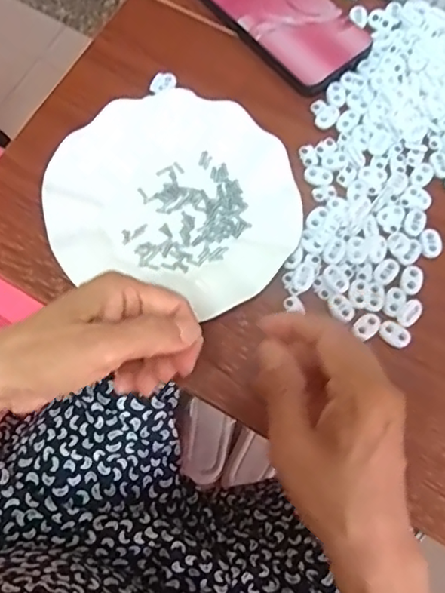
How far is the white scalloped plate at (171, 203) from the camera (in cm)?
43.8
